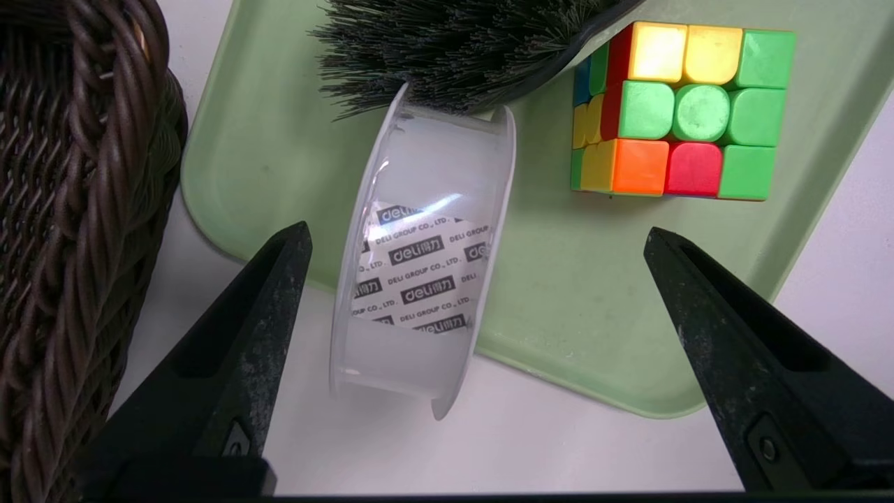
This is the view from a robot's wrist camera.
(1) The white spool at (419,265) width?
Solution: ~0.036 m
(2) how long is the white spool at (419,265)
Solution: ~0.082 m
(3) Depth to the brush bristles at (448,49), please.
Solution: ~0.135 m
